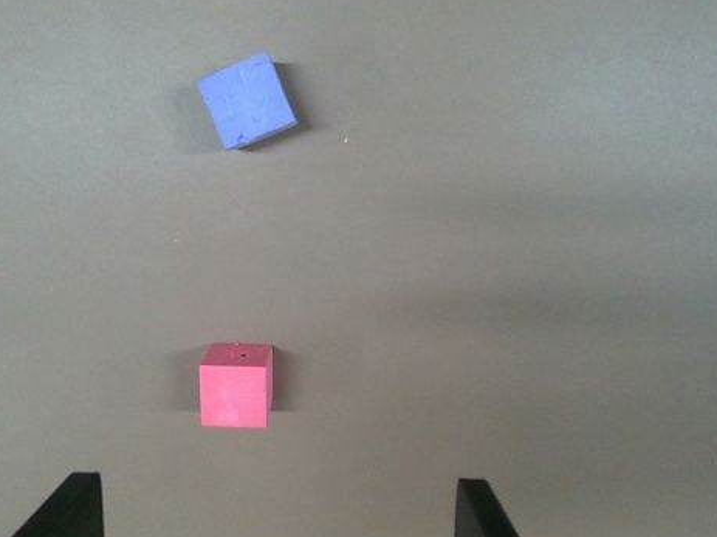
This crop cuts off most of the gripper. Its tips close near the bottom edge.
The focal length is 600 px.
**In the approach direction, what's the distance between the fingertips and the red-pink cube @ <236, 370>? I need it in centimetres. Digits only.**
36.3

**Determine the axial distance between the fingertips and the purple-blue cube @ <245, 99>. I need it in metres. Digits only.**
0.331

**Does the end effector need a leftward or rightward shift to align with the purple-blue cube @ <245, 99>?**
left

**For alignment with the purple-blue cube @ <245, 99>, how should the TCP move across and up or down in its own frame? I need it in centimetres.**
left 4.8, then up 18.2

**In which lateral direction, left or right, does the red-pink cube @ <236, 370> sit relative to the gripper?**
left

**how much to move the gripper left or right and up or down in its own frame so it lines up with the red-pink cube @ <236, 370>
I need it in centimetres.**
left 6.2, then down 4.5

